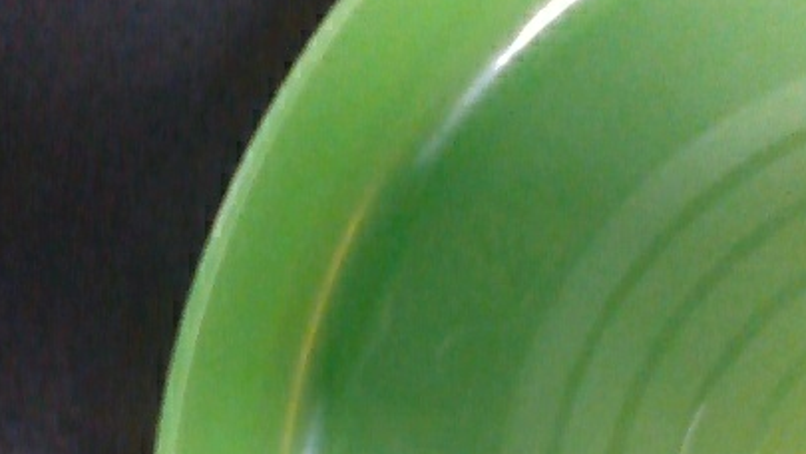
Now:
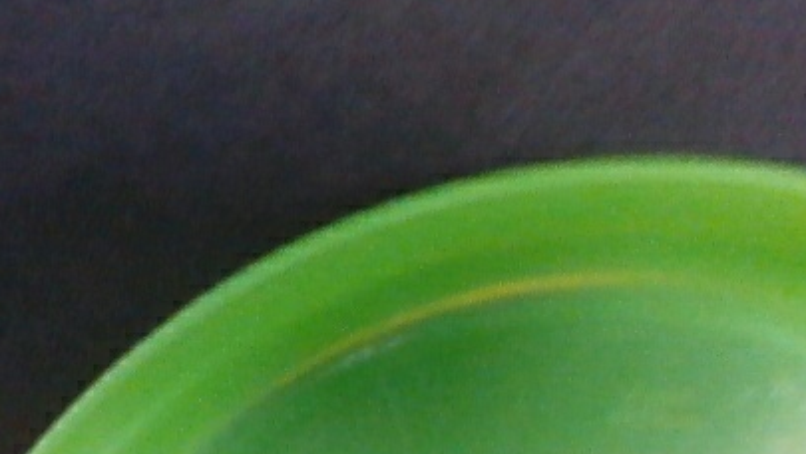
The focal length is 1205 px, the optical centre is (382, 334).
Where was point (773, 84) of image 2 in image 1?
out of view
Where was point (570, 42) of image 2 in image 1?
out of view
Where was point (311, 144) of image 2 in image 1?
out of view
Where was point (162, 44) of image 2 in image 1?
out of view
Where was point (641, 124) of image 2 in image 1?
out of view
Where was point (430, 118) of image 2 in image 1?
out of view
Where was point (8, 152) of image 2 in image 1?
out of view
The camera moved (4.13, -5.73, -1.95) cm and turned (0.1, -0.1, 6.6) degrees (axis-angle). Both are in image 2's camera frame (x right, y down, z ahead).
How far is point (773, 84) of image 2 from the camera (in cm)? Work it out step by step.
Match in image 1: out of view, so can't triangulate
Depth by eye ≈ 15.8 cm
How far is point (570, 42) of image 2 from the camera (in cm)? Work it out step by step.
Match in image 1: out of view, so can't triangulate
Depth by eye ≈ 15.8 cm
